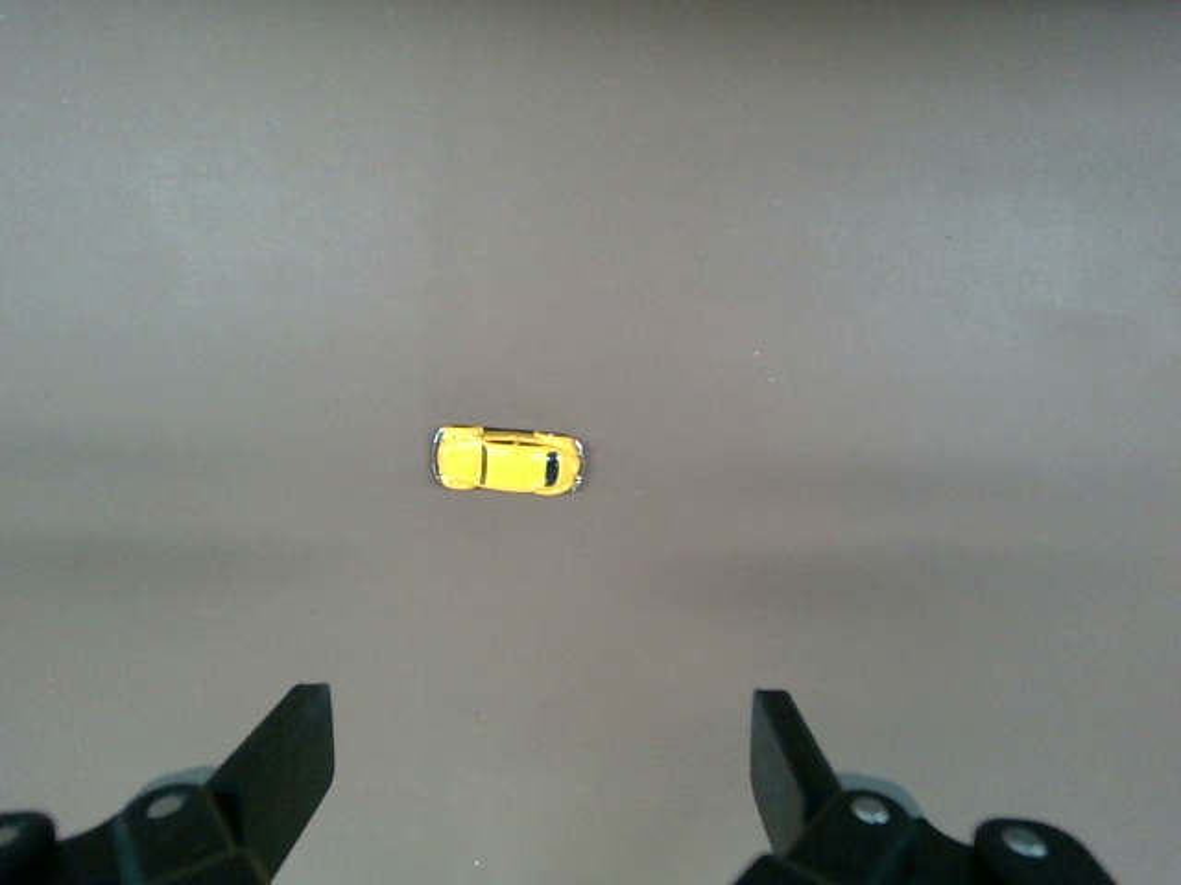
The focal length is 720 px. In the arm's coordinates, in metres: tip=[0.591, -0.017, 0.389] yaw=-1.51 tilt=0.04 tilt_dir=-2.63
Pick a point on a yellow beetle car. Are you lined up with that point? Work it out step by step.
Yellow beetle car: pixel (536, 461)
Where the gripper would land: (566, 451)
Gap right in the picture: about -0.022 m
Gap up in the picture: about -0.006 m
Picture right, in the arm's axes = (cos(yaw), sin(yaw)) = (cos(-1.51), sin(-1.51)) = (0.061, -0.998)
Picture up, in the arm's axes = (-sin(yaw), cos(yaw)) = (0.998, 0.061)
Move = gap right * picture right + gap up * picture up = -0.022 * (0.061, -0.998) + (-0.006) * (0.998, 0.061) = (-0.007, 0.022) m
New position = tip + move = (0.591, -0.017) + (-0.007, 0.022) = (0.584, 0.005) m
Distance to move = sqrt((-0.007)^2 + 0.022^2) = 0.023 m
Lined up (within 0.02 m)? 0.023 >= 0.02, so no
